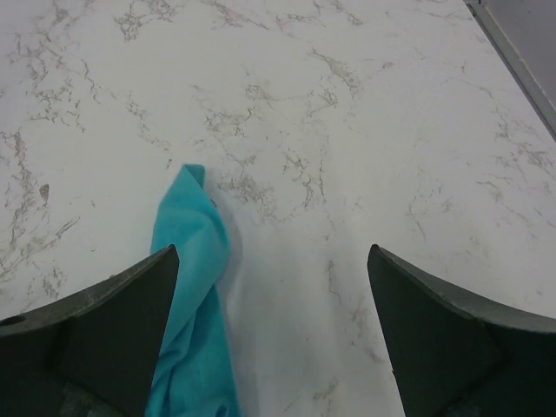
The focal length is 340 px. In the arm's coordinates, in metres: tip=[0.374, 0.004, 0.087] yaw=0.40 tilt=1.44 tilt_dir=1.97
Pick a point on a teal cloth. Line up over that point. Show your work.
Teal cloth: pixel (194, 386)
Spot straight below the gripper: (273, 305)
Offset right in the image ≈ -0.043 m
Offset up in the image ≈ -0.045 m
Image right, in the arm's axes = (cos(yaw), sin(yaw)) = (cos(0.40), sin(0.40)) = (0.921, 0.389)
Image up, in the arm's axes = (-sin(yaw), cos(yaw)) = (-0.389, 0.921)
Move = offset right · image right + offset up · image up = -0.043 · (0.921, 0.389) + (-0.045) · (-0.389, 0.921) = (-0.022, -0.058) m
New position = tip + move = (0.374, 0.004) + (-0.022, -0.058) = (0.352, -0.054) m
Length of the move = √((-0.022)² + (-0.058)²) = 0.062 m
Lined up before the move (within 0.02 m)? 0.062 ≥ 0.02, so no
